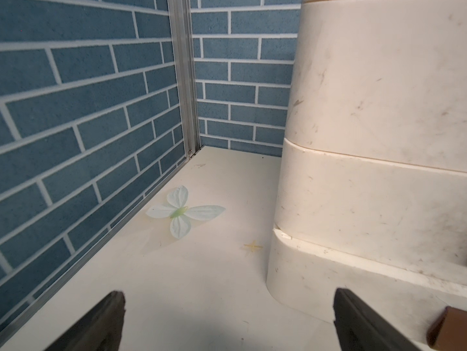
Which way, and how far, should the hand shift sideways to be centered on the white three-drawer box near (397, 130), in metres? -> Right 0.099m.
The white three-drawer box near (397, 130) — how far ahead of the fingertips along the approach axis, in metres? -> 0.061m.
How much should the hand move up or down, in its own frame, to line up with the white three-drawer box near (397, 130), in metres? -> Up 0.050m.
